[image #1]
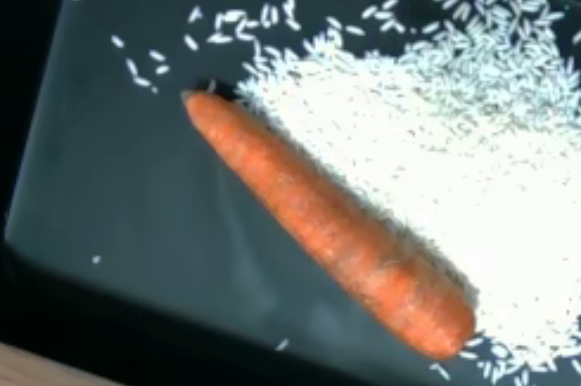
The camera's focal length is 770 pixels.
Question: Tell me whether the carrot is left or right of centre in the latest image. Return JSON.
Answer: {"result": "right"}

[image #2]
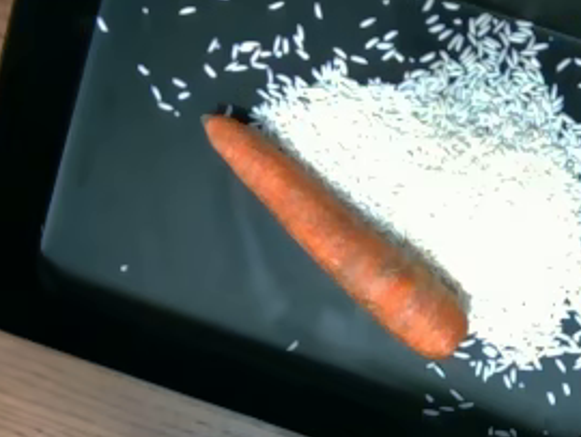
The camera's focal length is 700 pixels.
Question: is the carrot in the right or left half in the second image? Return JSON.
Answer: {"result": "right"}

